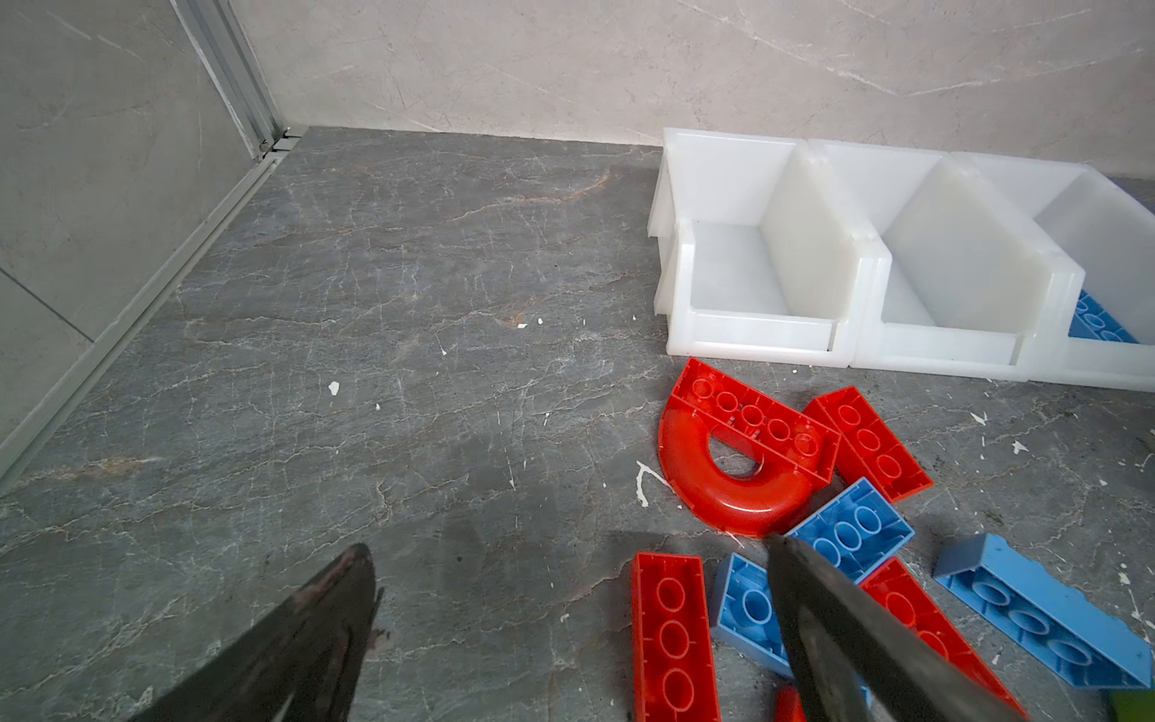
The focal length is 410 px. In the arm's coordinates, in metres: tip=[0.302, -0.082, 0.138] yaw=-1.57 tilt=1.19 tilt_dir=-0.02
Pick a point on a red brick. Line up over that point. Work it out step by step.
Red brick: pixel (671, 638)
Where the gripper would land: (558, 652)
Gap right in the image ≈ 0.049 m
Gap up in the image ≈ 0.003 m
Image right, in the arm's axes = (cos(yaw), sin(yaw)) = (cos(-1.57), sin(-1.57)) = (0.001, -1.000)
Image up, in the arm's axes = (-sin(yaw), cos(yaw)) = (1.000, 0.001)
Move = gap right * image right + gap up * image up = 0.049 * (0.001, -1.000) + 0.003 * (1.000, 0.001) = (0.003, -0.049) m
Target = tip + move = (0.302, -0.082) + (0.003, -0.049) = (0.305, -0.131) m
Distance to move = sqrt(0.003^2 + (-0.049)^2) = 0.049 m
Lined up before the move (within 0.02 m)? 0.049 >= 0.02, so no
